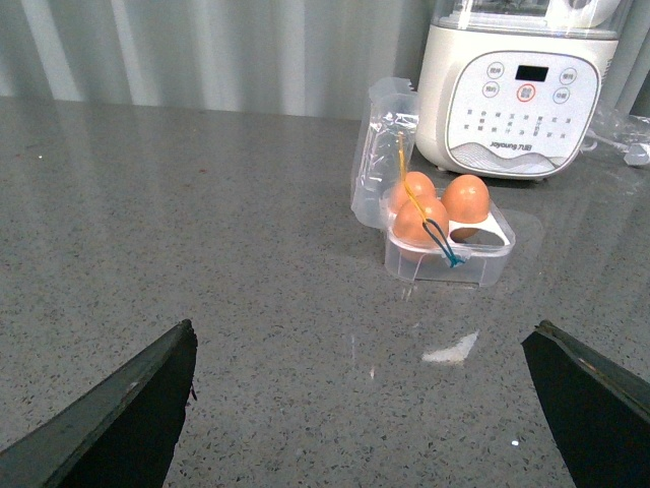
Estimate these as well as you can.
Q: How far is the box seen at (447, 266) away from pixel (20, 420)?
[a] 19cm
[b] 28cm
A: b
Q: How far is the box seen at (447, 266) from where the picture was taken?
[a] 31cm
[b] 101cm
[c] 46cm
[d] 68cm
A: a
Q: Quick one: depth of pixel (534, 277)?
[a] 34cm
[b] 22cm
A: a
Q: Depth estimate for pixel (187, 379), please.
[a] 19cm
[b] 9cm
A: b
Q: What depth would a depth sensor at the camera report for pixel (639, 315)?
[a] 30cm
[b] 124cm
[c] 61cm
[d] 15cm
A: a
